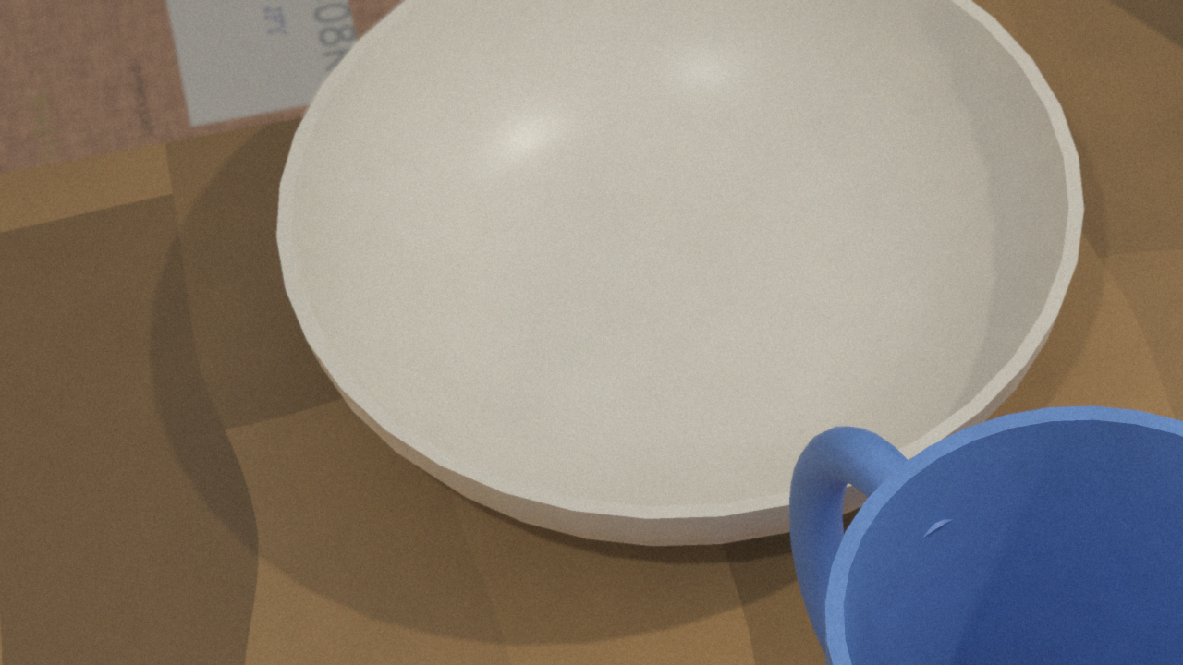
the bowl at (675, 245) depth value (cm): 85.7
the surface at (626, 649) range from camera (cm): 79.6
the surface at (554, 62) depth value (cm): 87.3
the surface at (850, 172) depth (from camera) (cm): 86.3
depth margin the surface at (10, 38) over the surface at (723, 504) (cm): 108.7
